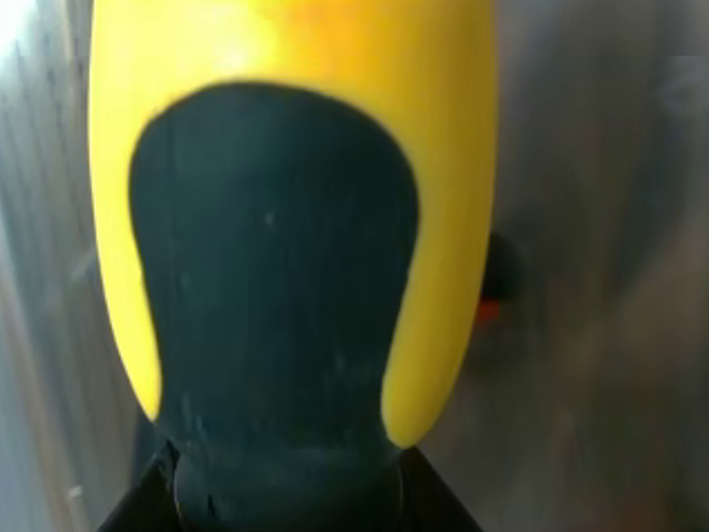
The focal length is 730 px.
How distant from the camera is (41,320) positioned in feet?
0.464

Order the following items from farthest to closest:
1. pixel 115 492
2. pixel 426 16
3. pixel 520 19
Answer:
pixel 115 492, pixel 520 19, pixel 426 16

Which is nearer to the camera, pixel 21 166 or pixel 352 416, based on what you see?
pixel 352 416

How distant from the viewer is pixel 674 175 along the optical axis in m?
0.135

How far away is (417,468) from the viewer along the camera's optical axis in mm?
88

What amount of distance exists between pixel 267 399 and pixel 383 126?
0.026 meters

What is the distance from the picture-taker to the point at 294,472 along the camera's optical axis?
6.8 centimetres

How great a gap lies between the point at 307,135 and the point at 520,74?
84mm

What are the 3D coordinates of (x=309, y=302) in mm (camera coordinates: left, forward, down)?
(4, 62, 3)

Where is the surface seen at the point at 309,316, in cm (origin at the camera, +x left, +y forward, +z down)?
(0.4, 6.2, 0.4)

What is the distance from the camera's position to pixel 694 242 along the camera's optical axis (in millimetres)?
138

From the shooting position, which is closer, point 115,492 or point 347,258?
point 347,258

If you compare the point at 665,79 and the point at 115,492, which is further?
the point at 115,492

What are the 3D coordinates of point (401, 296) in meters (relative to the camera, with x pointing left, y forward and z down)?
(-0.004, 0.066, 0.003)

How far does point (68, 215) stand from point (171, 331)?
8.4cm

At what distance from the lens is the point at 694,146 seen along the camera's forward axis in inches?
5.26

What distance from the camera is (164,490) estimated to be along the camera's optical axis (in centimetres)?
7.7

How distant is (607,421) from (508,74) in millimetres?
70

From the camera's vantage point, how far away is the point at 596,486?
152 millimetres

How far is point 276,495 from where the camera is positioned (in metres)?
0.069

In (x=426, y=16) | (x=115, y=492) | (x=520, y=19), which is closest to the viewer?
(x=426, y=16)

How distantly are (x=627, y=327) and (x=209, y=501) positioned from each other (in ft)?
0.322

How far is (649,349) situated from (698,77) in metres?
0.050
